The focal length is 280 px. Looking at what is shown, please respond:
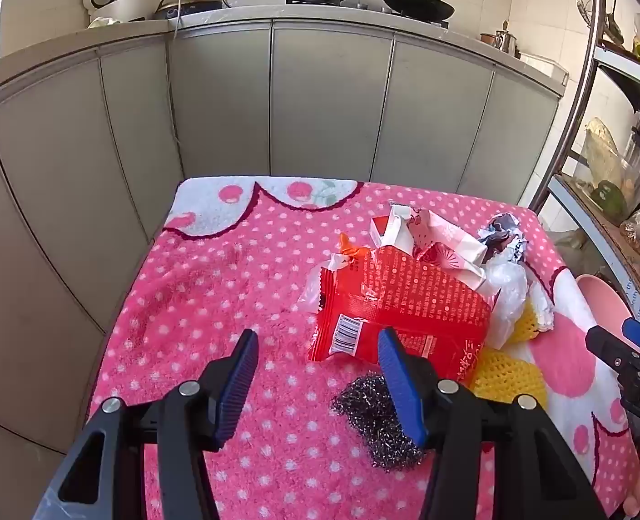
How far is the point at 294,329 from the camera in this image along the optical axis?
20.9cm

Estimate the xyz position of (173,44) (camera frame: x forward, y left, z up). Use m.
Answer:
(0.652, 0.506, 0.748)

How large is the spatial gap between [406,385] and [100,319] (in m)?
0.789

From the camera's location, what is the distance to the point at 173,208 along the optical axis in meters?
0.288

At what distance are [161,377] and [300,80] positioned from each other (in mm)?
939

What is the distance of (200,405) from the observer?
0.068 metres

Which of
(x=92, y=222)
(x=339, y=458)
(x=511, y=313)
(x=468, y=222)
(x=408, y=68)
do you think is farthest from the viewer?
(x=408, y=68)

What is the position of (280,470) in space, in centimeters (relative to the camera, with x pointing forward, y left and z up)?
(13.4, 2.4, -12.8)

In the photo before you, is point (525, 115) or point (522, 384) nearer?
point (522, 384)

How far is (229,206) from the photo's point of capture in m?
0.299

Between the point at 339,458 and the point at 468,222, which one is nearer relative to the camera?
the point at 339,458

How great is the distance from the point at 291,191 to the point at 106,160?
60.2cm

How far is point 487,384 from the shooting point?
15.6 cm

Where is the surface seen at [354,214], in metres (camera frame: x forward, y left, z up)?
(0.308, -0.039, 0.051)

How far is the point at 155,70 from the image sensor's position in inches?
25.66

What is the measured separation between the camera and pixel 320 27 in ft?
2.170

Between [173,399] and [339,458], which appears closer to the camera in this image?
[173,399]

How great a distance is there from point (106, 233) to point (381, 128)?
0.956 m

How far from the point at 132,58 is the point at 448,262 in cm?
92.4

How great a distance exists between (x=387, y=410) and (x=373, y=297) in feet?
0.222

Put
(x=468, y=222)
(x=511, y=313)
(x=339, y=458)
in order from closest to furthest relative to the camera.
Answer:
(x=339, y=458)
(x=511, y=313)
(x=468, y=222)

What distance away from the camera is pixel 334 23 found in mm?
652

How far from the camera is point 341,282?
175 mm
